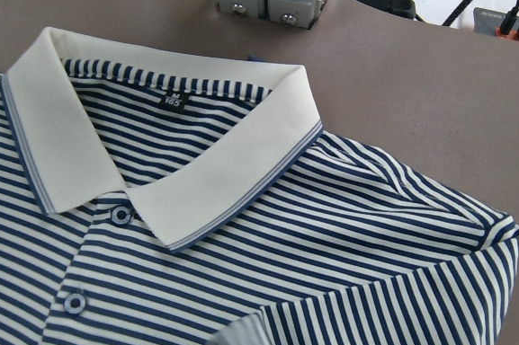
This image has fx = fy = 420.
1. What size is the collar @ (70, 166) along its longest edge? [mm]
162 millimetres
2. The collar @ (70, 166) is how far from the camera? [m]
0.233 metres
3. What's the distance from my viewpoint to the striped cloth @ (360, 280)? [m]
0.224 metres
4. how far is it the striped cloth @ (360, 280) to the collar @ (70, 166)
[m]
0.173 metres
